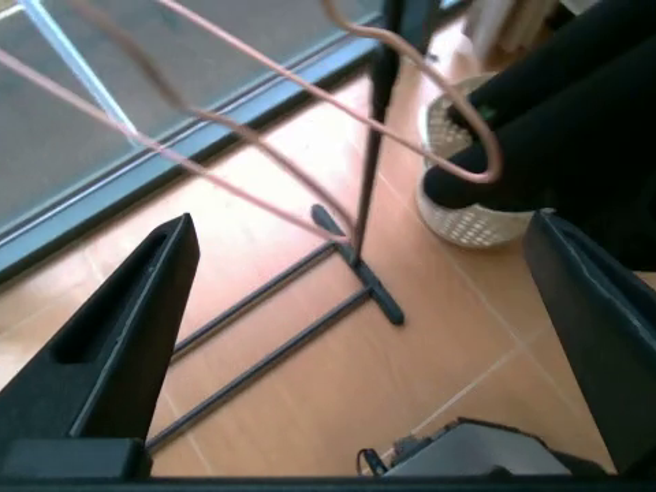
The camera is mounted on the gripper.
Q1. the depth at the surface at column 56, row 134? No need to be exact.
A1. About 101cm

Q2. Looking at this photo, what's the depth of the surface at column 499, row 413? No need to be exact.
A2. About 113cm

Q3. Range to the surface at column 295, row 275? No need to be exact.
A3. About 123cm

